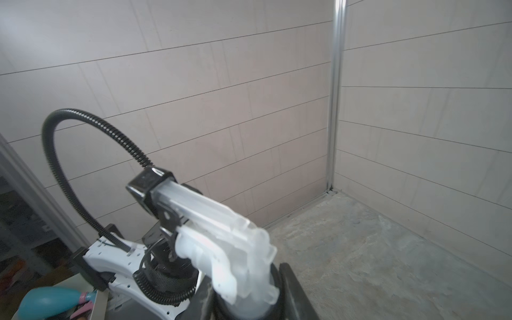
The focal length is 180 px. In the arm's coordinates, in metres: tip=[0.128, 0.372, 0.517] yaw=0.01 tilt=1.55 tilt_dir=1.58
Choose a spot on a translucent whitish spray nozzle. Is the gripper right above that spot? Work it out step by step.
Translucent whitish spray nozzle: at (221, 235)
Going straight down, the gripper lands at: (249, 272)
Error right in the picture ≈ -0.009 m
Error up in the picture ≈ 0.003 m
Picture right, in the arm's axes = (cos(yaw), sin(yaw)) = (cos(0.01), sin(0.01)) = (1.000, 0.010)
Picture up, in the arm's axes = (-sin(yaw), cos(yaw)) = (-0.010, 1.000)
Move = error right * picture right + error up * picture up = -0.009 * (1.000, 0.010) + 0.003 * (-0.010, 1.000) = (-0.009, 0.003) m
Target = tip + move = (0.128, 0.372) + (-0.009, 0.003) = (0.119, 0.375) m
Distance to move = sqrt((-0.009)^2 + 0.003^2) = 0.009 m
Lined up (within 0.02 m)? 0.009 < 0.02, so yes
